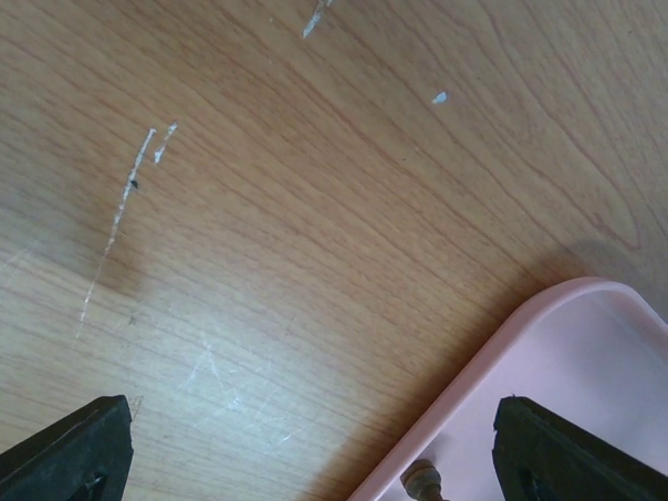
forward reach from fingertips to the pink tray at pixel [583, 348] ... 7.4 cm
sideways move to the pink tray ... right: 11.1 cm
